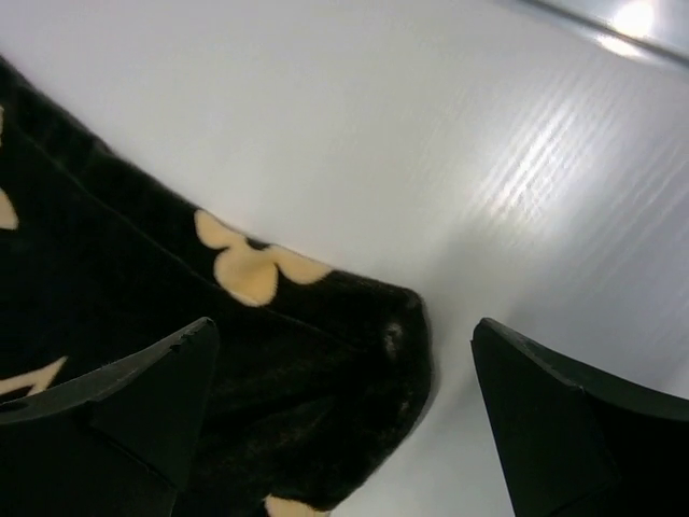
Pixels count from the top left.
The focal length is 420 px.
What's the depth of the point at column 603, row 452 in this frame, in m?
About 0.073 m.
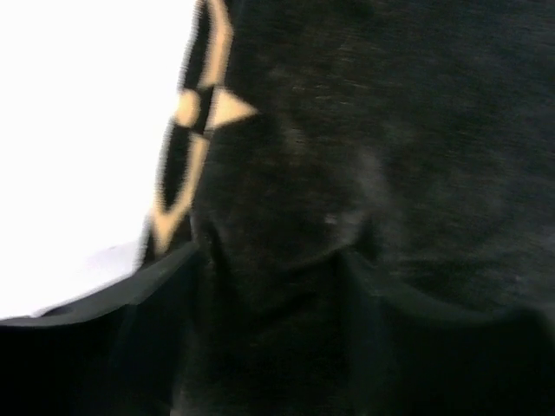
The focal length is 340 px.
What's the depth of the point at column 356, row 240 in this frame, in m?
About 0.140 m.
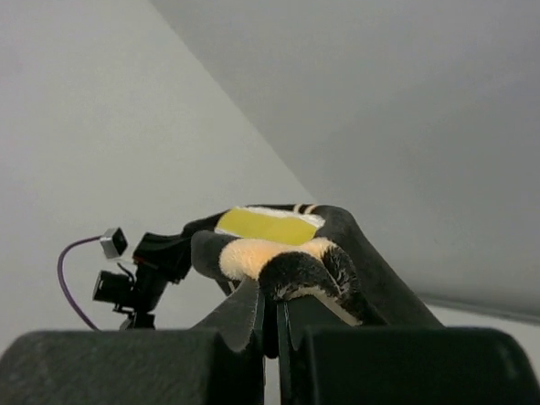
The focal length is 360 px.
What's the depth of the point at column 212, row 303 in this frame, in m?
About 1.024 m.
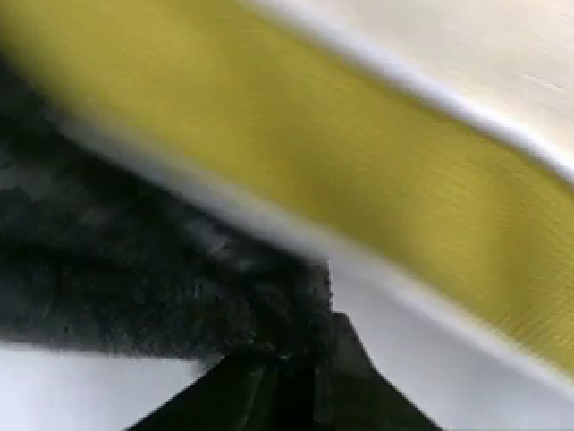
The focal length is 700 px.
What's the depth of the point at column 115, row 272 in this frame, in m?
About 0.155 m.
